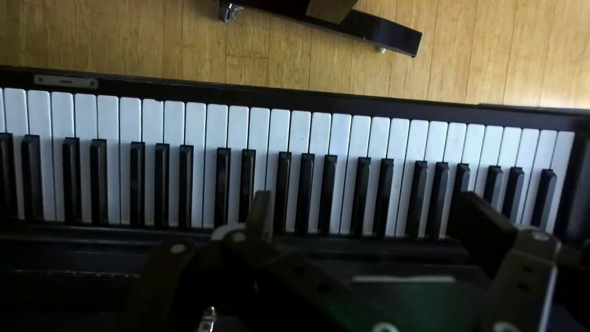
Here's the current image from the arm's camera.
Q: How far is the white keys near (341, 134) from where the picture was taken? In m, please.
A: 0.396m
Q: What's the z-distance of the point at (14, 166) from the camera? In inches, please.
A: 14.6in
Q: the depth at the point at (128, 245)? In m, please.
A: 0.368m
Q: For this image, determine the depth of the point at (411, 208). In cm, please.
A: 41.6cm
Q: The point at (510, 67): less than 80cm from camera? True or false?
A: false
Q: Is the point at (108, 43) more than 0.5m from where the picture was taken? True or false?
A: true
